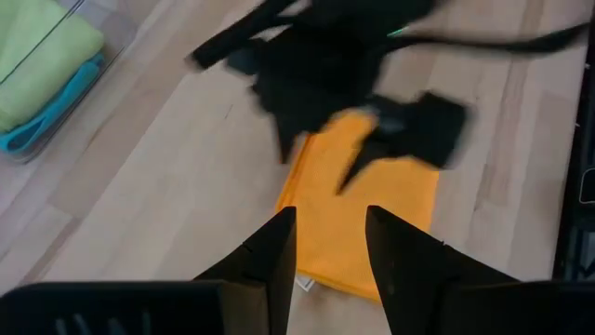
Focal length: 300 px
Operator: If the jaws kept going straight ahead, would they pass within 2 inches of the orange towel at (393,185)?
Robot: No
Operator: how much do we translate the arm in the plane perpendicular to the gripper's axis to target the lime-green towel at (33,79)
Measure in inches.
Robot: Left by 11.4 inches and up by 1.5 inches
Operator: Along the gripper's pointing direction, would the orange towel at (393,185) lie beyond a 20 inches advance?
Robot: No
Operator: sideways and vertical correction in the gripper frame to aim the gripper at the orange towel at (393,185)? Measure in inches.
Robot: Right by 3.7 inches and down by 2.9 inches
